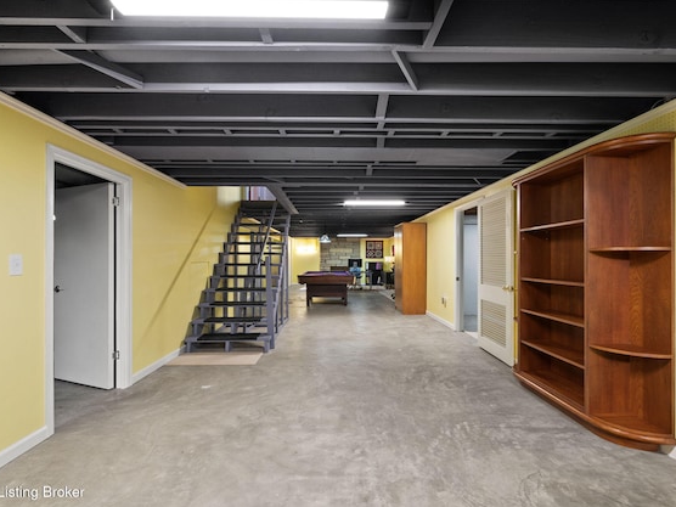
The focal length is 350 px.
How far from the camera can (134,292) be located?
3.63 metres

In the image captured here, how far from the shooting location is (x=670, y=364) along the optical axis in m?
2.30

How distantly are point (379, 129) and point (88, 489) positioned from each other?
2972 mm

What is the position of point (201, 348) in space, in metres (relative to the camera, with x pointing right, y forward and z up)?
(-1.99, 5.02, -1.38)

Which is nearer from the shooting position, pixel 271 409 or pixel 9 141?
pixel 9 141

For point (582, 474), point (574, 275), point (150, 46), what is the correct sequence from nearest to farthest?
point (150, 46) → point (582, 474) → point (574, 275)

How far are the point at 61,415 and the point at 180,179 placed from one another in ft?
9.33

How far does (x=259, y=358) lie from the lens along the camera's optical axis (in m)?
4.52

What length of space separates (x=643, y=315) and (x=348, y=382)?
2.53 m

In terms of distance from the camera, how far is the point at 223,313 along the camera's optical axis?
6008mm

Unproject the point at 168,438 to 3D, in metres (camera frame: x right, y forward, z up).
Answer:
(-1.21, 2.47, -1.32)

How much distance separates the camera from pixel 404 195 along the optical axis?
5789 mm

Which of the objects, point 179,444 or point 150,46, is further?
point 179,444

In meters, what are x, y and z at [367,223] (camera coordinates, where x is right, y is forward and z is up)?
(0.90, 10.56, 0.92)

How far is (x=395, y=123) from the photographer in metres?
2.75

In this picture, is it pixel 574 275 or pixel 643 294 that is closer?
pixel 643 294

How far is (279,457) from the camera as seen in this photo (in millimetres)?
2214

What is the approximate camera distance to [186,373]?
12.8 feet

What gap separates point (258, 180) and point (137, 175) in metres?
1.36

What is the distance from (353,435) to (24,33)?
300cm

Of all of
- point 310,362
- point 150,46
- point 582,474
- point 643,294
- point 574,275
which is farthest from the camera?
point 310,362

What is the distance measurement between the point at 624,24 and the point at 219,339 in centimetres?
497

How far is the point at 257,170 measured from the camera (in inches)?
158
